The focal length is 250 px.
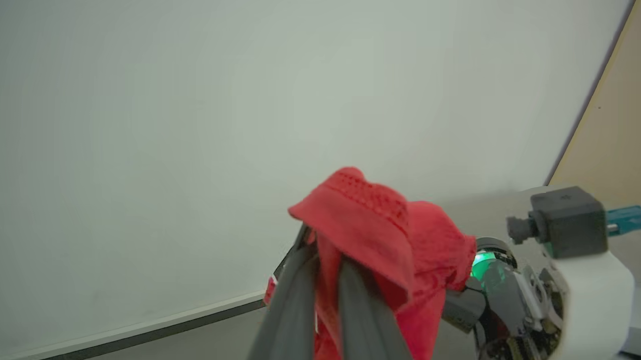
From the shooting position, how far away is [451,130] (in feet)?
2.667

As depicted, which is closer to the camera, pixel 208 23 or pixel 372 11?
pixel 208 23

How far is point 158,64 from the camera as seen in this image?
41.3 cm

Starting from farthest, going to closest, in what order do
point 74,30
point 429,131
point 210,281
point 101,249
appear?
point 429,131 → point 210,281 → point 101,249 → point 74,30

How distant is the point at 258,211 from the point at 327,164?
0.215 meters

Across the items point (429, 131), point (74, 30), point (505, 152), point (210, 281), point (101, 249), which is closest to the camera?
point (74, 30)

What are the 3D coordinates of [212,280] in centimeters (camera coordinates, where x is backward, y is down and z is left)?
(-62.1, 26.2, 28.1)

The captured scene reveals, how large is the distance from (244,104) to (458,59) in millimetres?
615

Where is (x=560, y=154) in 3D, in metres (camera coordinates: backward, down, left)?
(-1.290, -0.142, -1.301)

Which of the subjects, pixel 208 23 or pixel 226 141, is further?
pixel 226 141

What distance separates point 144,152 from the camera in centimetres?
44.9

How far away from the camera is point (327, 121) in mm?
604

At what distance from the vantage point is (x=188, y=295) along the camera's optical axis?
0.604m

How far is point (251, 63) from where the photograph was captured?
1.577 ft

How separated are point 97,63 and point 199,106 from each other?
6.26 inches

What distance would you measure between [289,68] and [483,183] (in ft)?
3.123

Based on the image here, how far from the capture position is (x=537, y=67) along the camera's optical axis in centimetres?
86.9

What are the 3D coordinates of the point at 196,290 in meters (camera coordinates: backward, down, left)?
(-0.610, 0.284, 0.319)

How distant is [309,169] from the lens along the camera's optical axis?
0.630m

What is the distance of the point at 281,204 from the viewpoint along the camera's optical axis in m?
0.630

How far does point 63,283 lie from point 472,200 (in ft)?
4.321

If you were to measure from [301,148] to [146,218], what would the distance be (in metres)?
0.365

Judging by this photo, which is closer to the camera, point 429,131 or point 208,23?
point 208,23
